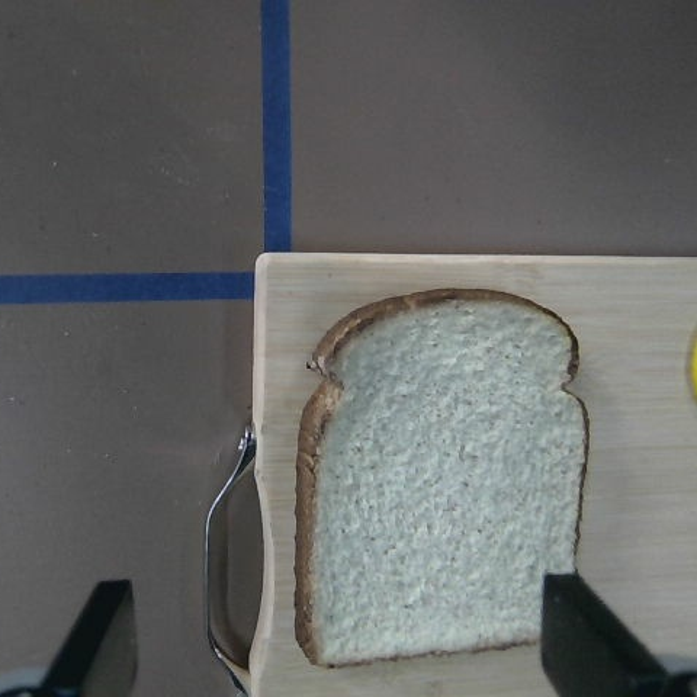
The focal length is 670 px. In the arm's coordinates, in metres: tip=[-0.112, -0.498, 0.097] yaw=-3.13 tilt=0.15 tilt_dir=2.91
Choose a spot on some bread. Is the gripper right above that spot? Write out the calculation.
Bread: pixel (443, 453)
Where the gripper would land: (283, 481)
Offset right in the image ≈ 0.055 m
Offset up in the image ≈ 0.011 m
Image right, in the arm's axes = (cos(yaw), sin(yaw)) = (cos(-3.13), sin(-3.13)) = (-1.000, -0.012)
Image up, in the arm's axes = (-sin(yaw), cos(yaw)) = (0.012, -1.000)
Move = offset right · image right + offset up · image up = 0.055 · (-1.000, -0.012) + 0.011 · (0.012, -1.000) = (-0.055, -0.012) m
Goal = tip + move = (-0.112, -0.498) + (-0.055, -0.012) = (-0.167, -0.510) m
Distance to move = √((-0.055)² + (-0.012)²) = 0.056 m
Lined up (within 0.02 m)? 0.056 ≥ 0.02, so no
